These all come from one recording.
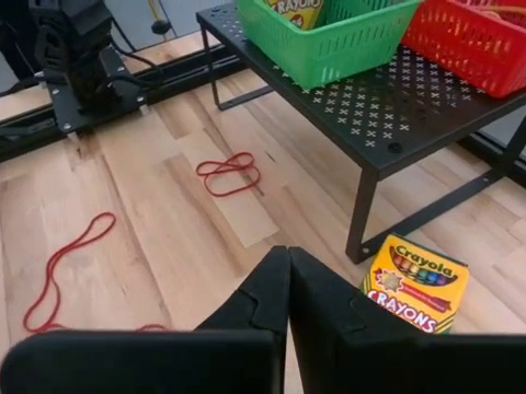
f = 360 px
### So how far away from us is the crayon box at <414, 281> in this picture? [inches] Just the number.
11.7

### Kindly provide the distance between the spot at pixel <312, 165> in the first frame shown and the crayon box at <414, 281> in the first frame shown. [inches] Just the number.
7.3

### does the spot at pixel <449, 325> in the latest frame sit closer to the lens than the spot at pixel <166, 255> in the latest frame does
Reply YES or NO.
YES.

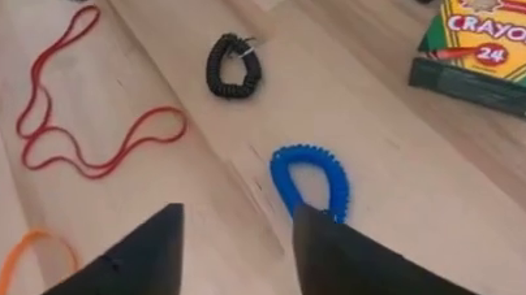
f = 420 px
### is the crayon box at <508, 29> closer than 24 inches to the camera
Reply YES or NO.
YES.

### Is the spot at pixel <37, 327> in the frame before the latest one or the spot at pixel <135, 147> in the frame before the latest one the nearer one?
spot at pixel <37, 327> in the frame before the latest one

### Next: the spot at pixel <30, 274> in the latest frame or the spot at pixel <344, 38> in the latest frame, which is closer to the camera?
spot at pixel <30, 274> in the latest frame

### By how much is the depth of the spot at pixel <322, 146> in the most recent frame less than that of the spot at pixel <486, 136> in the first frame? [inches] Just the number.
5.8

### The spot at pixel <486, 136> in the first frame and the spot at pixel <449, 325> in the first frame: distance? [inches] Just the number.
9.7

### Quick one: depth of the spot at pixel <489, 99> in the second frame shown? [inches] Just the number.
9.9

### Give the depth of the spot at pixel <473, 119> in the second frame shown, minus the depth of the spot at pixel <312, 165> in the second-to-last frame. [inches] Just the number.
-6.9

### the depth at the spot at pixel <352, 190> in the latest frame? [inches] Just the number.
9.8

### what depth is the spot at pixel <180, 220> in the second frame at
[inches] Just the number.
3.7

